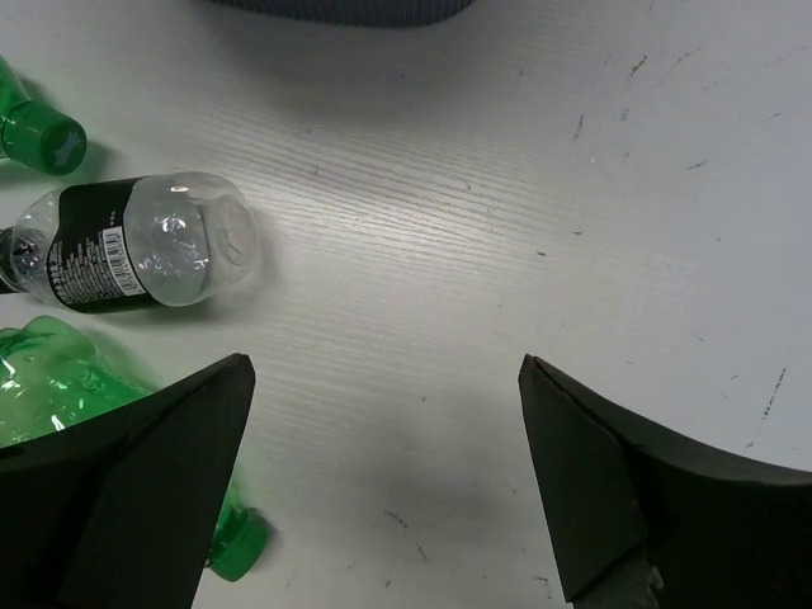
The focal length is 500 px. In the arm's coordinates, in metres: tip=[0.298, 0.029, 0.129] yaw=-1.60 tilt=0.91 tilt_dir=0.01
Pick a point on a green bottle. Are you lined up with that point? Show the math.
Green bottle: pixel (57, 383)
Spot straight below the gripper: (403, 347)
Gap right in the image ≈ -0.152 m
Gap up in the image ≈ -0.016 m
Image right, in the arm's axes = (cos(yaw), sin(yaw)) = (cos(-1.60), sin(-1.60)) = (-0.029, -1.000)
Image up, in the arm's axes = (-sin(yaw), cos(yaw)) = (1.000, -0.029)
Move = gap right × image right + gap up × image up = -0.152 × (-0.029, -1.000) + (-0.016) × (1.000, -0.029) = (-0.012, 0.152) m
Target = tip + move = (0.298, 0.029) + (-0.012, 0.152) = (0.286, 0.181) m
Distance to move = √((-0.012)² + 0.152²) = 0.152 m
Lined up (within 0.02 m)? 0.152 ≥ 0.02, so no
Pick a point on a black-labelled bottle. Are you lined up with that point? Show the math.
Black-labelled bottle: pixel (170, 240)
Spot straight below the gripper: (403, 347)
Gap right in the image ≈ -0.096 m
Gap up in the image ≈ 0.046 m
Image right, in the arm's axes = (cos(yaw), sin(yaw)) = (cos(-1.60), sin(-1.60)) = (-0.029, -1.000)
Image up, in the arm's axes = (-sin(yaw), cos(yaw)) = (1.000, -0.029)
Move = gap right × image right + gap up × image up = -0.096 × (-0.029, -1.000) + 0.046 × (1.000, -0.029) = (0.049, 0.095) m
Target = tip + move = (0.298, 0.029) + (0.049, 0.095) = (0.347, 0.124) m
Distance to move = √(0.049² + 0.095²) = 0.107 m
Lined up (within 0.02 m)? 0.107 ≥ 0.02, so no
